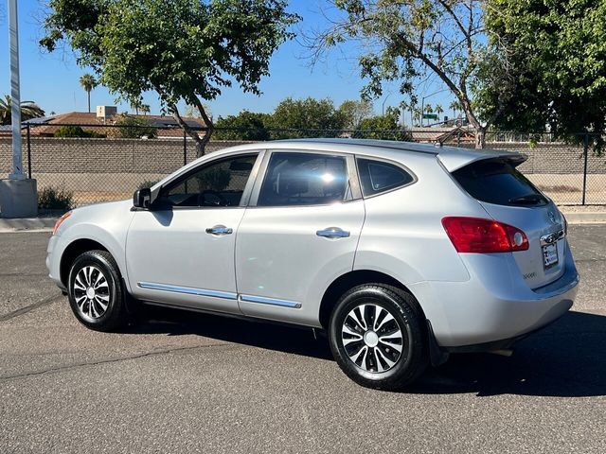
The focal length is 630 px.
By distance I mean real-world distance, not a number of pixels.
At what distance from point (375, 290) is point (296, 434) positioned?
44.1 inches

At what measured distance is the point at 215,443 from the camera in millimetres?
3672

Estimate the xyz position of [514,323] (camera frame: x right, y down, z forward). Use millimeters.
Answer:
(1378, 626, 4105)

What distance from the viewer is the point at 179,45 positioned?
13.2 metres

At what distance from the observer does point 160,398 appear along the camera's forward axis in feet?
14.2

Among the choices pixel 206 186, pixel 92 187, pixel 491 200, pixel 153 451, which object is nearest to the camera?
pixel 153 451

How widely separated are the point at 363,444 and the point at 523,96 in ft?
45.0

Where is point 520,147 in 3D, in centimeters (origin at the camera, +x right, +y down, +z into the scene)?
(1006, -370, 2917)

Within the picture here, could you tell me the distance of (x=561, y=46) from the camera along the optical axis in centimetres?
1359

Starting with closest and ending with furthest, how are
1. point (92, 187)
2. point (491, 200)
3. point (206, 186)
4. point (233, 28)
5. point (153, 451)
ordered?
1. point (153, 451)
2. point (491, 200)
3. point (206, 186)
4. point (233, 28)
5. point (92, 187)

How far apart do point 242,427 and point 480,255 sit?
1.85 metres

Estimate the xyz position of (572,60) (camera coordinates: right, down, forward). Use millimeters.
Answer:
(5750, -3567, 13453)

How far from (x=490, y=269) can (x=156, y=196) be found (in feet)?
9.36

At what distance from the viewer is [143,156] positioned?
99.1ft

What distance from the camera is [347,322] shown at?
450 centimetres

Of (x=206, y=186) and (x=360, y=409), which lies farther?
(x=206, y=186)

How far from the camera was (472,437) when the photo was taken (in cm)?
376

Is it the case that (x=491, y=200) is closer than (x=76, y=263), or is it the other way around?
(x=491, y=200)

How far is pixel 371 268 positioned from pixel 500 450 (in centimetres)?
140

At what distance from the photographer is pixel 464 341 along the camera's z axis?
4148 millimetres

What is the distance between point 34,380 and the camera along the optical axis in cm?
464

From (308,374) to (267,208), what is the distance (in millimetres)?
1306

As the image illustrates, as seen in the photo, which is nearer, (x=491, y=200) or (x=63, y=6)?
(x=491, y=200)
